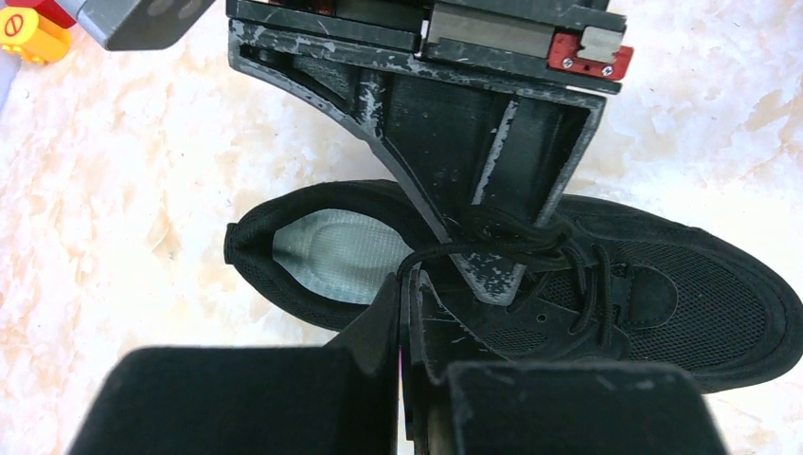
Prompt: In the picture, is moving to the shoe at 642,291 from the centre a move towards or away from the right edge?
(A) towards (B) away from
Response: A

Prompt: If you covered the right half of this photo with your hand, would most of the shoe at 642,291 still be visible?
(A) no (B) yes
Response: A

